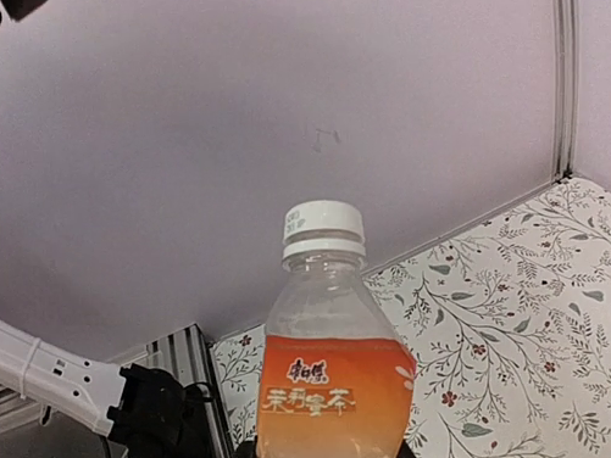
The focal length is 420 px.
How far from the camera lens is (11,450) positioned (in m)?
0.49

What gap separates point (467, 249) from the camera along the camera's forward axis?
0.59m

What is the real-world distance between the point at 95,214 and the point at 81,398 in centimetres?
24.1

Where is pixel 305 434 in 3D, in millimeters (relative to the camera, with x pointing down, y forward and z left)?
(43, 81, 0)

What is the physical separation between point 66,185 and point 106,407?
0.27 metres

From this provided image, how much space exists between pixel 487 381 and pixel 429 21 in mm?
460

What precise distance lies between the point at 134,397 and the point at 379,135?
44.6cm

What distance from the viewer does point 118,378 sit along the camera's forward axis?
14.10 inches

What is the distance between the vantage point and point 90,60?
0.39m

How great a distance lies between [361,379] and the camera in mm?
87

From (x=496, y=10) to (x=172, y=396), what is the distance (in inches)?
25.70

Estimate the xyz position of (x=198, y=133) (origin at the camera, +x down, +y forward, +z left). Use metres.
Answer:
(-0.115, 0.479, 0.129)

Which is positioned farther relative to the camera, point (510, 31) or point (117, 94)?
point (510, 31)

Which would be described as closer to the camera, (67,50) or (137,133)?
(67,50)

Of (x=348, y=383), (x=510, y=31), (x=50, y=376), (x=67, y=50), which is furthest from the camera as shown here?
(x=510, y=31)

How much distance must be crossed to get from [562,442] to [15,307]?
0.72 meters

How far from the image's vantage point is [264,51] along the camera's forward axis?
0.46m

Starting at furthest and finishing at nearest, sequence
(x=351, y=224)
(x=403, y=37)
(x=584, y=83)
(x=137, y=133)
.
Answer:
(x=584, y=83), (x=403, y=37), (x=137, y=133), (x=351, y=224)

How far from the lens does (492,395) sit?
0.40 m

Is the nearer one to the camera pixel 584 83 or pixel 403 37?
pixel 403 37

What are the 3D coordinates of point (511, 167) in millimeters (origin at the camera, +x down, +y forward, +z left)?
(-112, 671, -365)

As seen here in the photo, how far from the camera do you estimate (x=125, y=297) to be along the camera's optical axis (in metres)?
0.56

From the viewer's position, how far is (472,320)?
49.0cm
